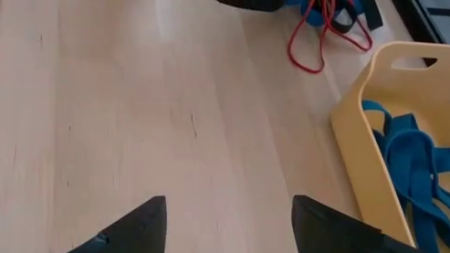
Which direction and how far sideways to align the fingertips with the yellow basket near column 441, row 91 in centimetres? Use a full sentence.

The left/right gap between the gripper fingers and the yellow basket measures 22.9 centimetres right.

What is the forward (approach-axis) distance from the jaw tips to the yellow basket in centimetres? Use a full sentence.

In the gripper's forward direction, the gap from the tips to the yellow basket measures 20.1 centimetres.

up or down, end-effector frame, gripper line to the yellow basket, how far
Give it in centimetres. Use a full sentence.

According to the wrist camera, the yellow basket sits relative to the claw's center line at 1.9 centimetres up.

